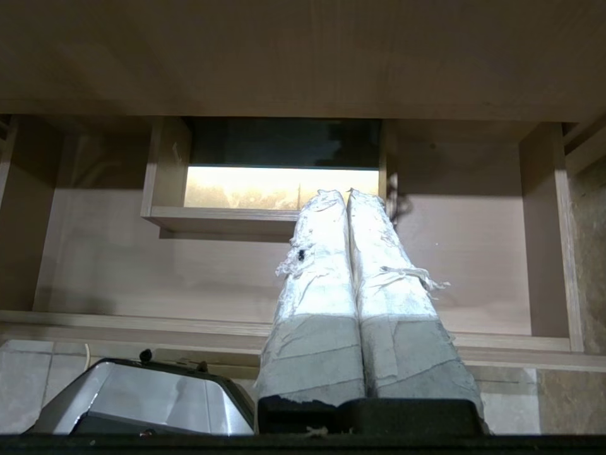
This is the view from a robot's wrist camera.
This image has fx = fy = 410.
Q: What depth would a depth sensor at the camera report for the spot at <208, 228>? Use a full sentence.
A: The camera sees the spot at <208, 228> at a depth of 28.0 inches.
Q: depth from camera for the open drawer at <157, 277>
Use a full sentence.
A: The range from the camera to the open drawer at <157, 277> is 29.6 inches.
